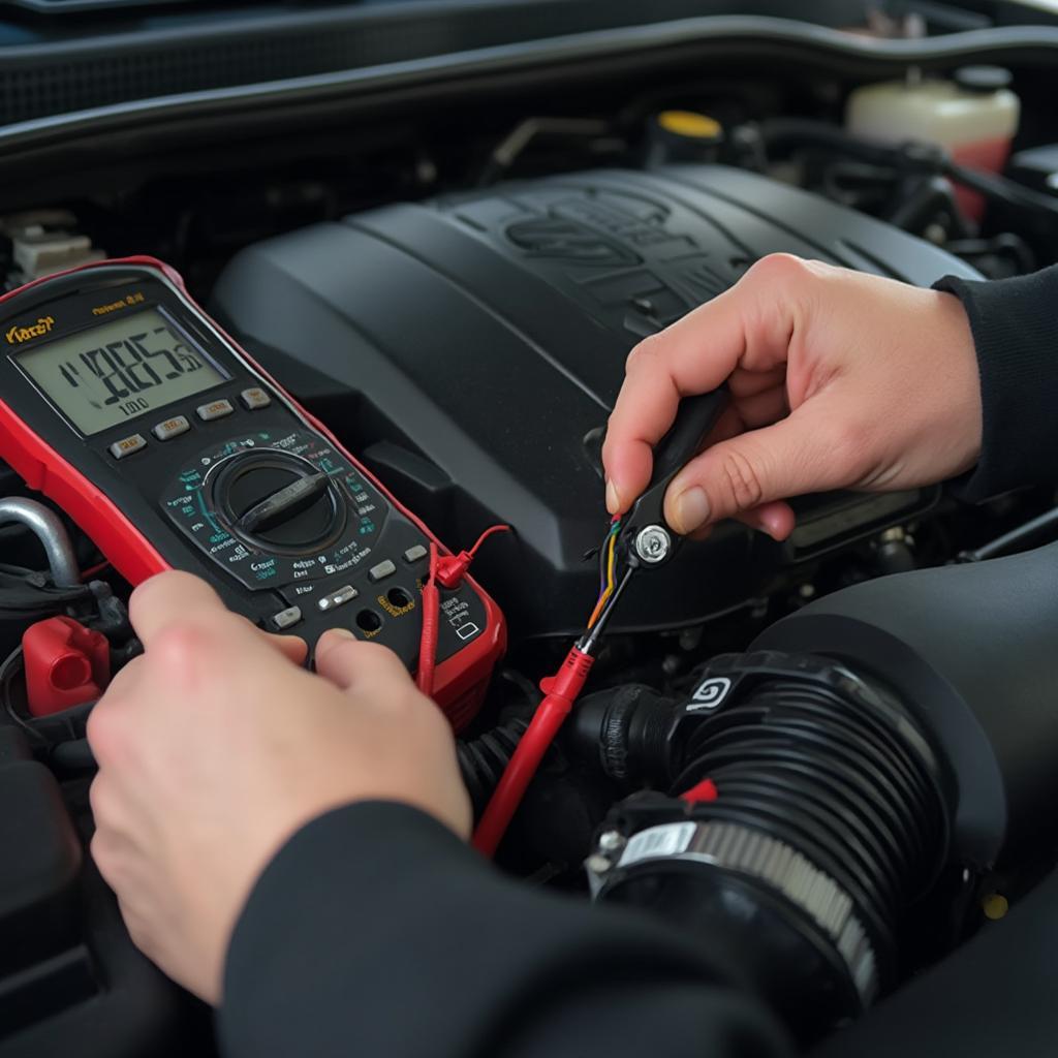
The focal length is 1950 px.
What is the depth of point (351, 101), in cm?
105.6
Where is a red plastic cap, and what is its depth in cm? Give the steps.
Pixel: (63, 664)
Opposite edges: (48, 715), (76, 621)
Span in pixels = sqrt((76 - 48)^2 + (715 - 621)^2) = 98 px
Actual span ≈ 3.8 cm
Depth = focal length * actual span / span in pixels = 1950 * 3.8 / 98 = 75.6 cm
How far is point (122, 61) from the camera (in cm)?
102.1
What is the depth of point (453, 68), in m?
1.09
